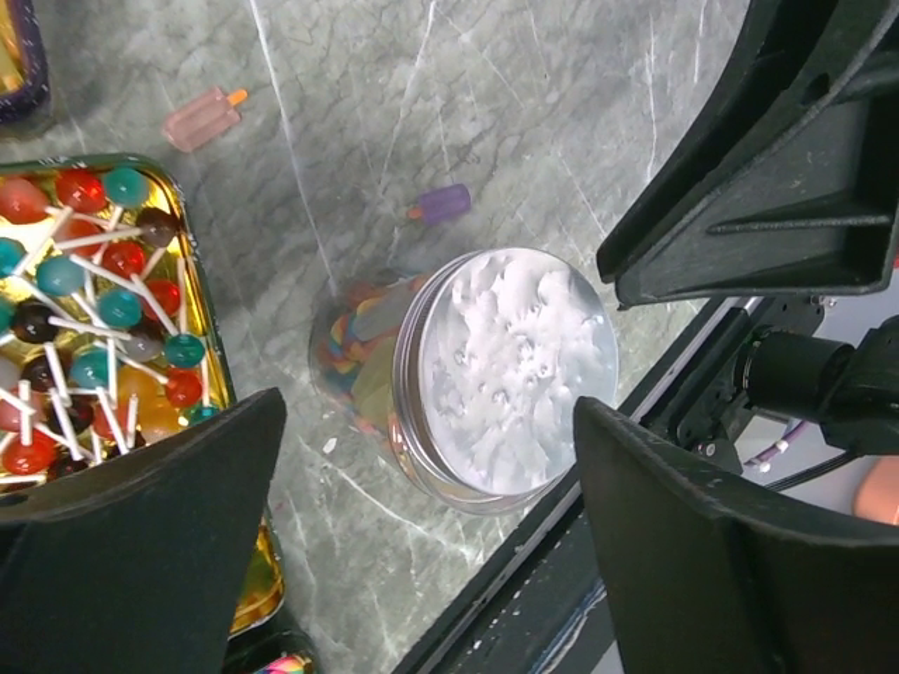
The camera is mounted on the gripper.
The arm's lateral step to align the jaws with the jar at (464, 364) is 0.01 m to the right.
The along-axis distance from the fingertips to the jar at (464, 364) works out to 0.02 m.
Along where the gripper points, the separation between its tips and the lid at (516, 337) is 0.03 m.
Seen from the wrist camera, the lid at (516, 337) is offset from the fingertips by 0.03 m to the right.
